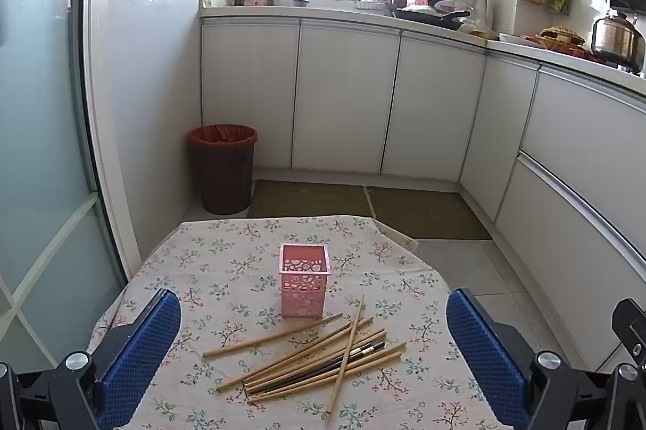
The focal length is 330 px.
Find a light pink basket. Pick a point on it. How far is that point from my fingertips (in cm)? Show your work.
Where the fingertips would meet: at (315, 287), depth ≈ 13.1 cm
Light pink basket: at (314, 275), depth ≈ 47.9 cm
Ahead = object depth − fingertip depth = 47.9 − 13.1 = 34.8 cm
Right of the fingertips ≈ -0.2 cm
Down from the fingertips ≈ 7.4 cm
Straight-line distance = √(ahead² + right² + down²) = √(34.8² + (-0.2)² + 7.4²) = 35.6 cm
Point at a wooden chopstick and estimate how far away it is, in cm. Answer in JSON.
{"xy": [269, 337], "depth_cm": 47.8}
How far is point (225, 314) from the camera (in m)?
0.512
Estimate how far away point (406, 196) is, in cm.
149.8
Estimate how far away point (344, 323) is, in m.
0.520
